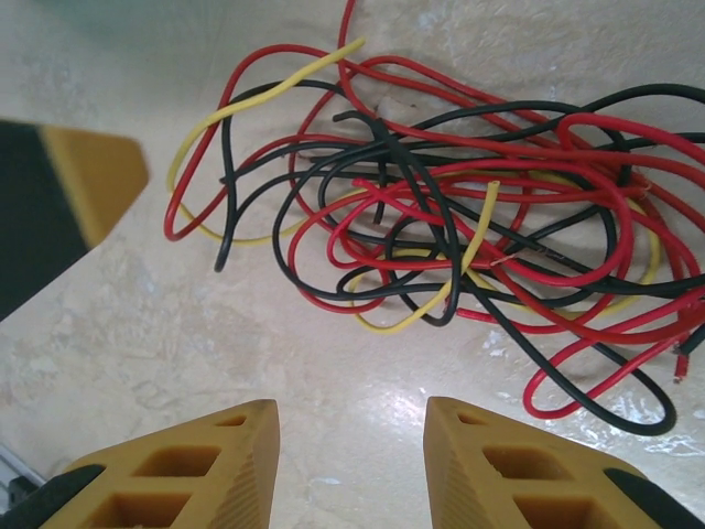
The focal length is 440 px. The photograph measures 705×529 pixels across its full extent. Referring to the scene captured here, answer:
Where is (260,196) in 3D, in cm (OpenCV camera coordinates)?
(-4.9, -3.6, 23.8)

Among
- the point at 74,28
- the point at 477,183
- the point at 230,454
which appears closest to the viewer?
the point at 230,454

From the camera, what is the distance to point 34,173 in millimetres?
114

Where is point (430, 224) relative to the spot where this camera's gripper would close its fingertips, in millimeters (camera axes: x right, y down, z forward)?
(30, -48, 74)

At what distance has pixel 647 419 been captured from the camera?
15.5cm

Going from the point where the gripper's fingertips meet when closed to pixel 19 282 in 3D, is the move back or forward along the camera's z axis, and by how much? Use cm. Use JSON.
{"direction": "forward", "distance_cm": 2.3}

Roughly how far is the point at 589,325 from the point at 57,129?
0.609 ft

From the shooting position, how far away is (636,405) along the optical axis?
0.513 ft

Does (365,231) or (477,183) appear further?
(365,231)

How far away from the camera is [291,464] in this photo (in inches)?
9.52

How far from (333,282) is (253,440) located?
146 millimetres

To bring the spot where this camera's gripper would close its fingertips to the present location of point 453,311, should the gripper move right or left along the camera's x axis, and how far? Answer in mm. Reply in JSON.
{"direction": "right", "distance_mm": 35}

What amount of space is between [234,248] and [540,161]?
0.169 metres

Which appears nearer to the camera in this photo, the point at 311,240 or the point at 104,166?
the point at 104,166

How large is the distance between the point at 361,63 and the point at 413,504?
20.8cm

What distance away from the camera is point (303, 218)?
225mm

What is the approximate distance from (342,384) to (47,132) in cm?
16.2

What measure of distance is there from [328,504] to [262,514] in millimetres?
170

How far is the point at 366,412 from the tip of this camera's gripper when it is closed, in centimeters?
12.8

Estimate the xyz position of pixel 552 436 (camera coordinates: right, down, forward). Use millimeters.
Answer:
(35, 30, 74)

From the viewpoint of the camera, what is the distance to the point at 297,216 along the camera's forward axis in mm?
226

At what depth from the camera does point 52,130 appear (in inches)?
4.57

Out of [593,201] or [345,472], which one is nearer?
[593,201]

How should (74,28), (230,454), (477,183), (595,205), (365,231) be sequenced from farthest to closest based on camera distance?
(74,28)
(365,231)
(477,183)
(595,205)
(230,454)

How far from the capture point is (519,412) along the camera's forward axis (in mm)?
177

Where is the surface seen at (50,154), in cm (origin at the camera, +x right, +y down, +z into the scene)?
(-8.1, -2.9, 11.6)

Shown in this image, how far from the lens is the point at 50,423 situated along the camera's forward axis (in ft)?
1.245
